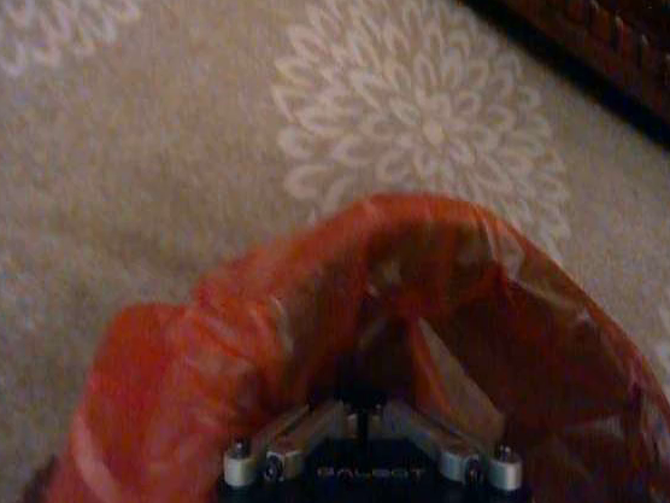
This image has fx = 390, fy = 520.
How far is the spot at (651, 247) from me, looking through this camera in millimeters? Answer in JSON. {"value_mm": 599}
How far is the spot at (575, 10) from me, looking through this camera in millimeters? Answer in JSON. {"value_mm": 537}
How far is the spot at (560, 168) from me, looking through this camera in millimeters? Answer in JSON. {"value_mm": 605}
